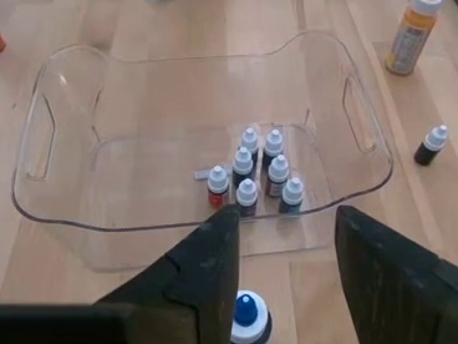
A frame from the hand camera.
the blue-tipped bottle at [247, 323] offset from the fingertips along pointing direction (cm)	9
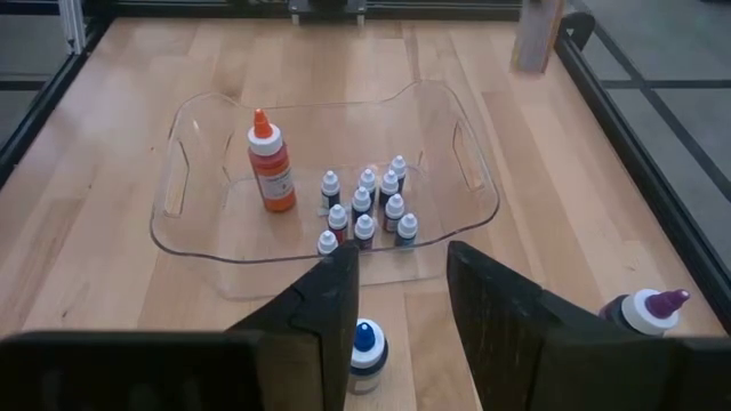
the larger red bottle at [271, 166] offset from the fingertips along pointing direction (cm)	23
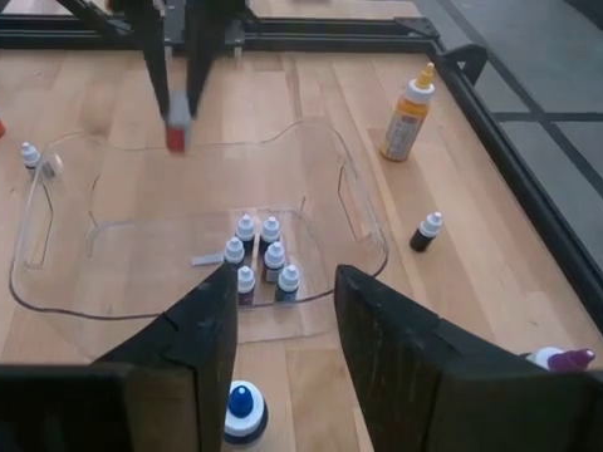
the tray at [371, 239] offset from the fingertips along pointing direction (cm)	29
